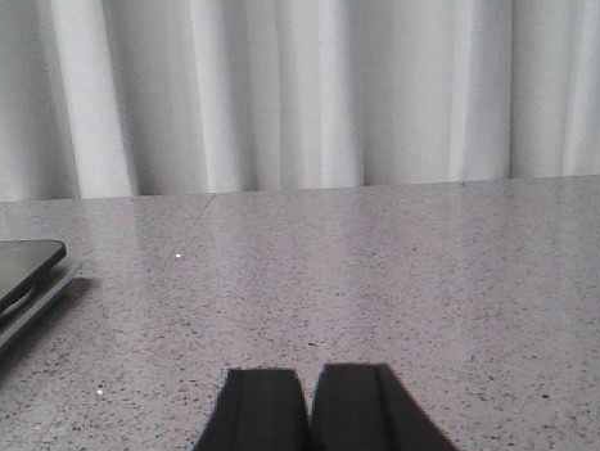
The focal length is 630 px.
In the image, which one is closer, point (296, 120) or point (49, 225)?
point (49, 225)

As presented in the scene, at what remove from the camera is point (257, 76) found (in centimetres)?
69.2

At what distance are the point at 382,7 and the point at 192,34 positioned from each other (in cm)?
20.2

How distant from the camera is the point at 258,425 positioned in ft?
0.28

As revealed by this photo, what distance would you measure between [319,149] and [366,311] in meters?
0.34

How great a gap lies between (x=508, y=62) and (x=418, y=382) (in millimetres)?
449

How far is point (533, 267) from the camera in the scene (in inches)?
18.13

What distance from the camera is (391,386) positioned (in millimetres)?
98

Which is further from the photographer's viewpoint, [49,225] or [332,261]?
[49,225]

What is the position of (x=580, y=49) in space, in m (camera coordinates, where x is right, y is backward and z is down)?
(0.284, -0.655, -0.178)

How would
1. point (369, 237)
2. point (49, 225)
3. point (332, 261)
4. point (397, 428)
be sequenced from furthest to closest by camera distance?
1. point (49, 225)
2. point (369, 237)
3. point (332, 261)
4. point (397, 428)

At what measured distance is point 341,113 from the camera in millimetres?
686

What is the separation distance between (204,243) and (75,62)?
285mm

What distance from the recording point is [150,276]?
1.575 ft

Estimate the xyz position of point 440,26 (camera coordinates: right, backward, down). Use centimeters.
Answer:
(14.4, -66.2, -20.5)

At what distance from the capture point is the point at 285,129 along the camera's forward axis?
71.0cm

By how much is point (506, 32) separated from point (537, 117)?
0.321 feet

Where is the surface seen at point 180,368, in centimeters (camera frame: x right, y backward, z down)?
(-6.7, -35.1, 8.0)

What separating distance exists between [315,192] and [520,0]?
28.3 cm

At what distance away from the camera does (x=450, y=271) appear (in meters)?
0.46

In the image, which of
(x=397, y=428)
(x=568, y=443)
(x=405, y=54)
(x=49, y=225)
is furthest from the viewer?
(x=405, y=54)

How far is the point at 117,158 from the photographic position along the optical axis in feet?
2.35

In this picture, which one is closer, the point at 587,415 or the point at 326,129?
the point at 587,415
